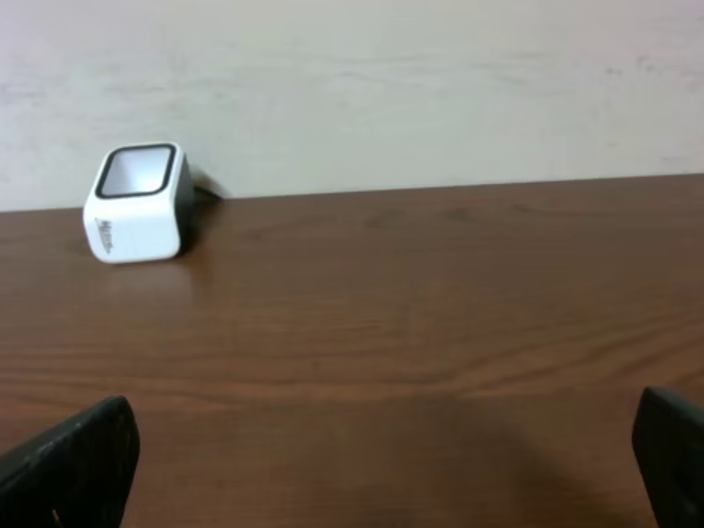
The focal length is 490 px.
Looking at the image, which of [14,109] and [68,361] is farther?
[14,109]

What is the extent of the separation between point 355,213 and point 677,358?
33.5 cm

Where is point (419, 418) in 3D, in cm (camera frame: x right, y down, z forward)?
(4.1, 9.3, 29.4)

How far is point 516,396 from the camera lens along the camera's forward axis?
302 millimetres

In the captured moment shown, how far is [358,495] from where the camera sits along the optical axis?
10.08 inches

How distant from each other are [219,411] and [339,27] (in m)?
0.392

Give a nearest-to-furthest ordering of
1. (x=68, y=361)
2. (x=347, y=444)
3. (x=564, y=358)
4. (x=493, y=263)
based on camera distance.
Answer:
(x=347, y=444) < (x=564, y=358) < (x=68, y=361) < (x=493, y=263)

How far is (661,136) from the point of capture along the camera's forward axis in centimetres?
53.6

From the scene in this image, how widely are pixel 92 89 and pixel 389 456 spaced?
1.677 ft

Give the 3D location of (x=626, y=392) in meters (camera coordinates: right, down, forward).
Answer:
(0.170, 0.080, 0.294)

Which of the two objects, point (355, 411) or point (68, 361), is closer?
point (355, 411)

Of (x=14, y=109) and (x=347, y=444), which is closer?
(x=347, y=444)

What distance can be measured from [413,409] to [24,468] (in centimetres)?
25.4

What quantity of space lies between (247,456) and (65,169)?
0.480m

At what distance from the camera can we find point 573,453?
263mm

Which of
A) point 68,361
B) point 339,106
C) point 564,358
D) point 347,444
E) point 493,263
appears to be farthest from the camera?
point 339,106

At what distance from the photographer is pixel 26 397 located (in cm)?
34.5

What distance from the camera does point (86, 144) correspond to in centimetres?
58.2

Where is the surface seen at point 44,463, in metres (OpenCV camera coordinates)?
(-0.043, 0.028, 0.071)

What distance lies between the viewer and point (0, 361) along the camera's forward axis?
382 mm

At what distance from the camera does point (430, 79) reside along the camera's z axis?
0.522 m

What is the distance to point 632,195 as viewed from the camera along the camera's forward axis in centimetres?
52.5

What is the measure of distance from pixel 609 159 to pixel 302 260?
376mm
